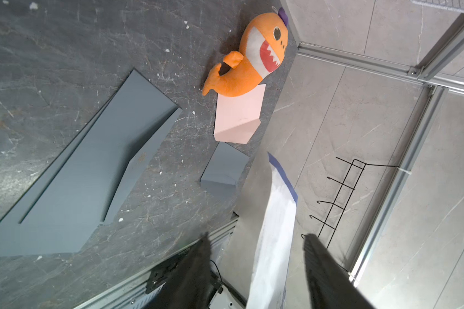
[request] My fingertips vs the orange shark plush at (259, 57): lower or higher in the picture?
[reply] lower
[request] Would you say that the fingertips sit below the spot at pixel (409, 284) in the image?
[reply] no
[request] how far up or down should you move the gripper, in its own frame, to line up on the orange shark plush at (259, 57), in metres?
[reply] 0.062 metres up
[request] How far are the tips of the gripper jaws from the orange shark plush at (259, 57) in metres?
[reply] 0.367 metres
